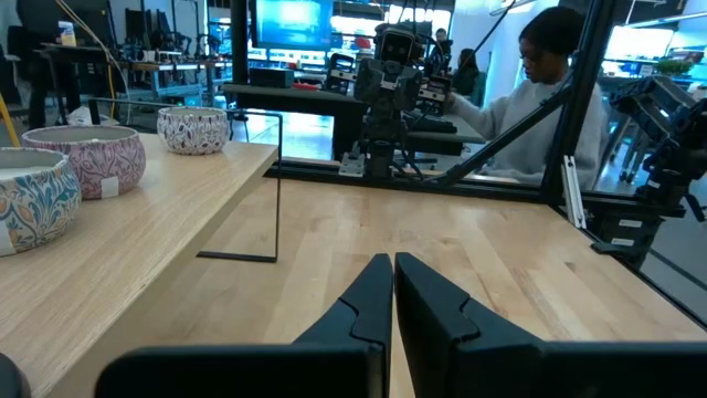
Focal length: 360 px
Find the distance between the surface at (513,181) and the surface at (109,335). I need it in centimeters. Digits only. 83.0
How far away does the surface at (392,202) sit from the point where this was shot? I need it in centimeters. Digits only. 67.8
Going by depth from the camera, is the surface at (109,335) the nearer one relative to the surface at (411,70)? Yep
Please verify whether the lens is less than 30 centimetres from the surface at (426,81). Nope
